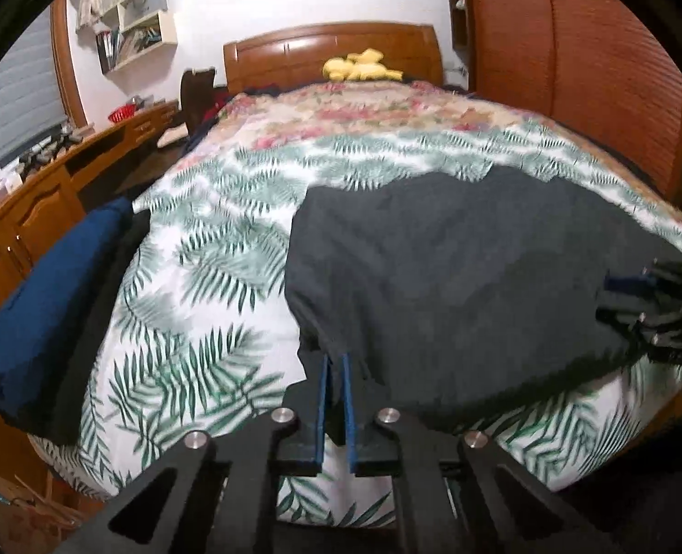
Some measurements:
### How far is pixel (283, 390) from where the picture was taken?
166 mm.

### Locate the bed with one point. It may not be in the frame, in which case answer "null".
(192, 304)

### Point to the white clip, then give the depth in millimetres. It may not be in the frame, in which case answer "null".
null

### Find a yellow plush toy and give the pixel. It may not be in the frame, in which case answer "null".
(361, 65)

